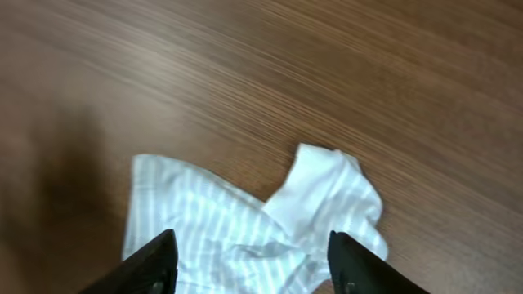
The fingertips would draw even with the striped cloth at (253, 242) after a forward move of 8.8 cm.
The arm's lateral step to align the jaws with the striped cloth at (253, 242) is 0.5 cm left.
